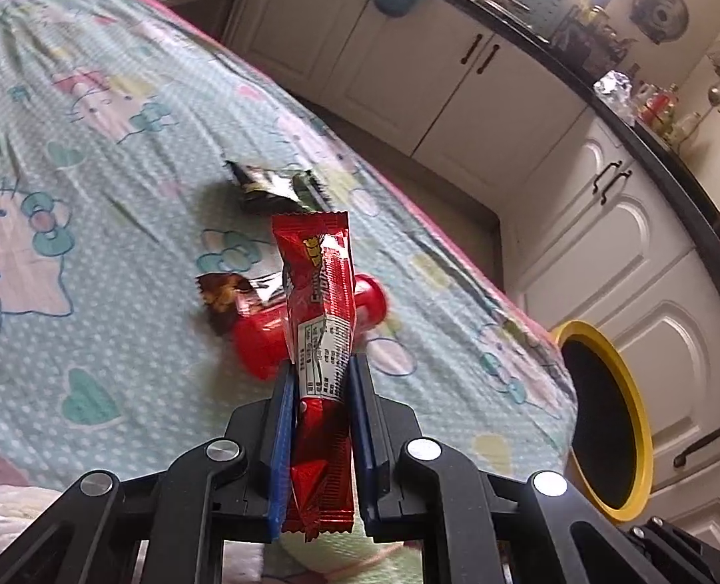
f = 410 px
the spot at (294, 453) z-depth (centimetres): 10.1
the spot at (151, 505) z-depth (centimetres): 6.6
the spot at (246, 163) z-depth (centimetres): 28.5
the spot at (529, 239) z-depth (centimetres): 127.0
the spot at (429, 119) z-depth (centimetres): 138.7
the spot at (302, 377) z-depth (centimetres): 11.2
